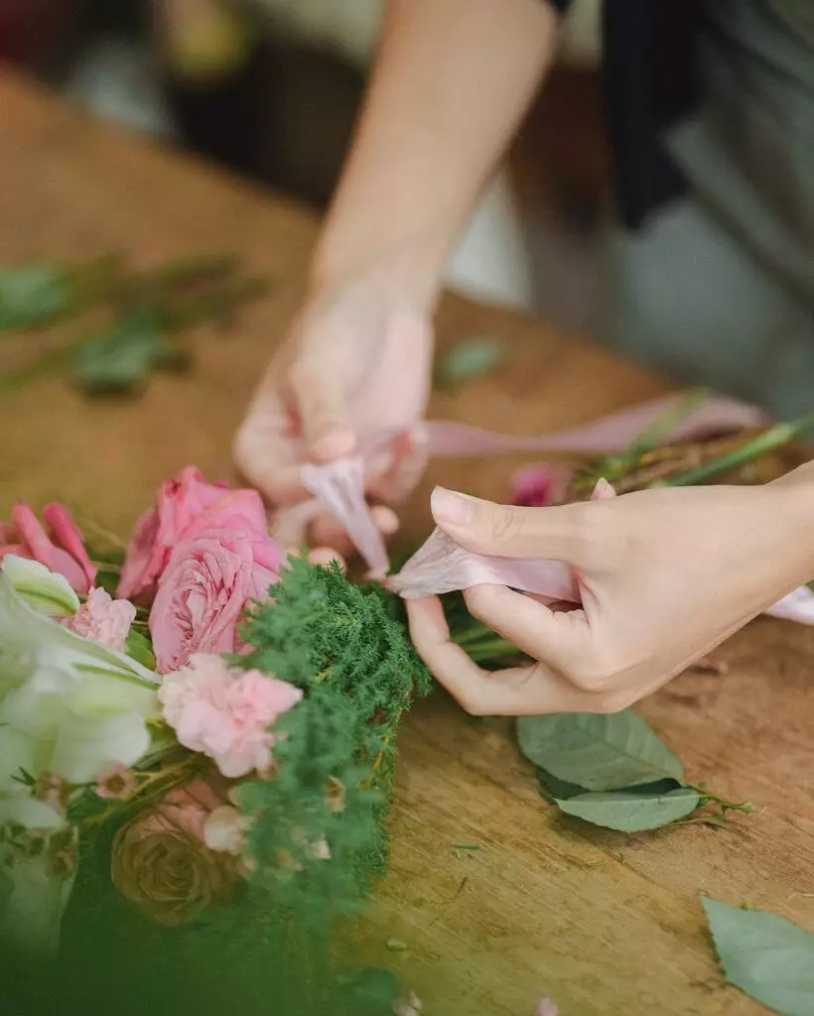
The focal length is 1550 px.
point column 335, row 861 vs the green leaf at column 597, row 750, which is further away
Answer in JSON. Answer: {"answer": "green leaf at column 597, row 750"}
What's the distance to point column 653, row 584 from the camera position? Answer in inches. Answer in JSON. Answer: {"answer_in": 21.3}
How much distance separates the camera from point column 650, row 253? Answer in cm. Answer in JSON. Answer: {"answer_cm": 89.4}
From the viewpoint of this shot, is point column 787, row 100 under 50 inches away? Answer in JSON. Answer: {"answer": true}
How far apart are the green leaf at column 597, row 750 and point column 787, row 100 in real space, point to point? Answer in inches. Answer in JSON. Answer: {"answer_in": 14.3}
